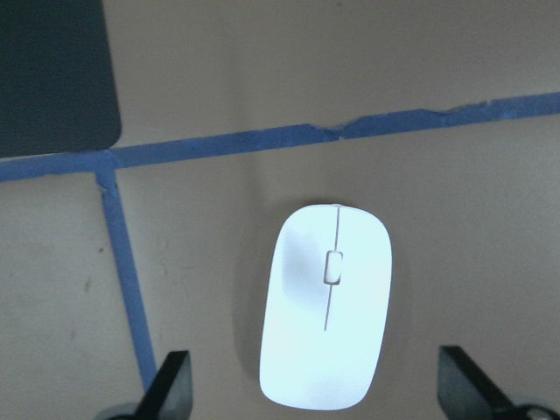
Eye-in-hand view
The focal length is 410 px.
wrist-cam end effector alignment to the mouse located at (325, 305) = right: 0.009 m / up: 0.008 m
